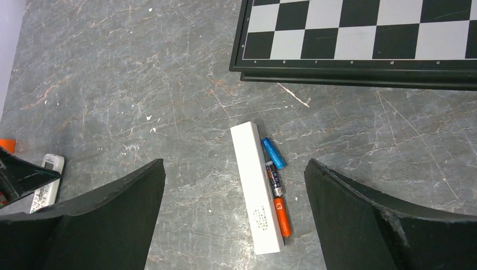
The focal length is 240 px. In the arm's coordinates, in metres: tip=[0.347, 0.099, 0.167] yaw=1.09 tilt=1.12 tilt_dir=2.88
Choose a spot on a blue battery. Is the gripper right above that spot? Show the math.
Blue battery: at (270, 149)
Spot straight below the gripper: (290, 171)
Error right in the picture ~ -0.021 m
Error up in the picture ~ 0.027 m
Picture right, in the arm's axes = (cos(yaw), sin(yaw)) = (cos(1.09), sin(1.09)) = (0.462, 0.887)
Picture up, in the arm's axes = (-sin(yaw), cos(yaw)) = (-0.887, 0.462)
Move = error right * picture right + error up * picture up = -0.021 * (0.462, 0.887) + 0.027 * (-0.887, 0.462) = (-0.034, -0.006) m
New position = tip + move = (0.347, 0.099) + (-0.034, -0.006) = (0.313, 0.093) m
Length of the move = sqrt((-0.034)**2 + (-0.006)**2) = 0.035 m
Lined up (within 0.02 m)? 0.035 >= 0.02, so no
